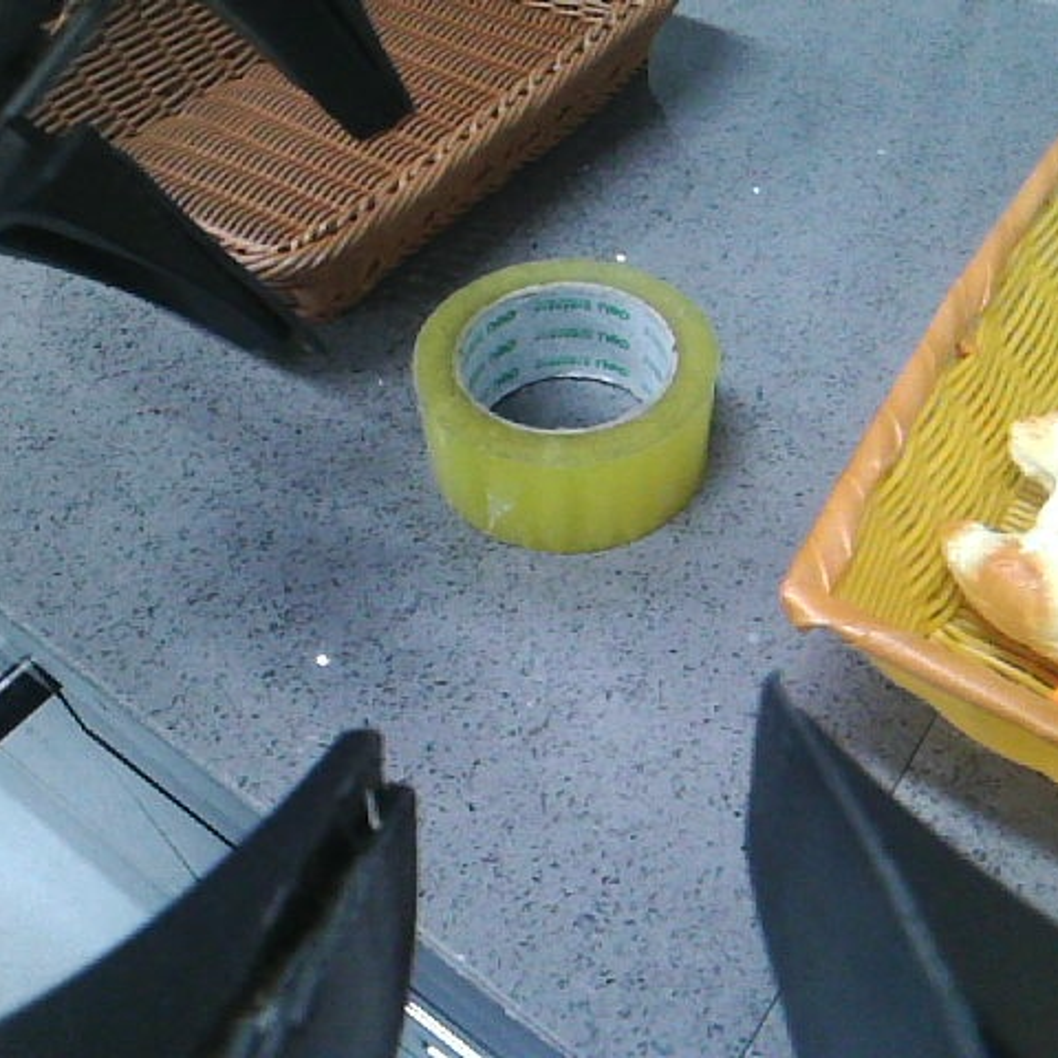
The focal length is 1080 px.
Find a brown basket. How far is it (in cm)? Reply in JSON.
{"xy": [292, 208], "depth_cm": 51.4}
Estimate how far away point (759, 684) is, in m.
0.359
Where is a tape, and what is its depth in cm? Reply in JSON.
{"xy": [547, 490], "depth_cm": 37.1}
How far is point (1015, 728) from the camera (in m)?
0.268
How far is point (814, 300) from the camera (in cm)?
48.3
